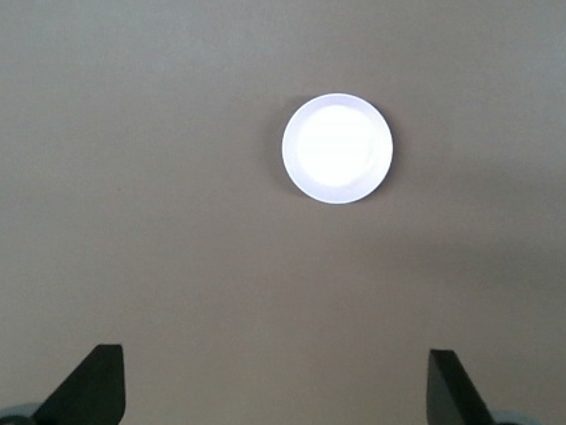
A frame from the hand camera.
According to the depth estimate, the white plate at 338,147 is 58.7 centimeters from the camera.
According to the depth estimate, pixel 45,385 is 71.1 centimeters from the camera.
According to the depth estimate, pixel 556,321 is 61.3 centimeters from the camera.
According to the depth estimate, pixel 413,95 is 57.7 centimeters from the camera.
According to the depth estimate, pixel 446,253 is 61.1 centimeters from the camera.
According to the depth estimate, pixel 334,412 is 67.1 centimeters from the camera.
